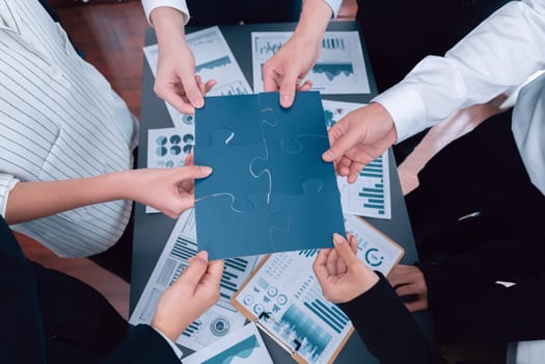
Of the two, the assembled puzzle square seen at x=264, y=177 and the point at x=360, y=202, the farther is the point at x=360, y=202.
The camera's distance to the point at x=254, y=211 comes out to 76.6 centimeters.
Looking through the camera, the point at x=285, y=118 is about 84.6 centimeters away.
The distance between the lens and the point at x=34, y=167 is 82.8 centimeters.
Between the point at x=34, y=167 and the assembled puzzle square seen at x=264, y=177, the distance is 44.5 centimeters.
